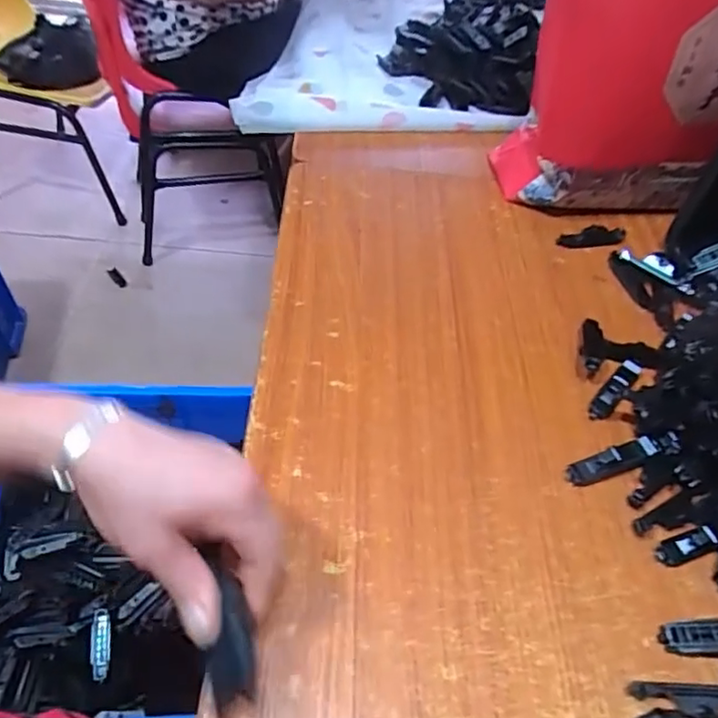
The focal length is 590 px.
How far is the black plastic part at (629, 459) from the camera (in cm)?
47.6
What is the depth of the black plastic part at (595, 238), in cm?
66.8
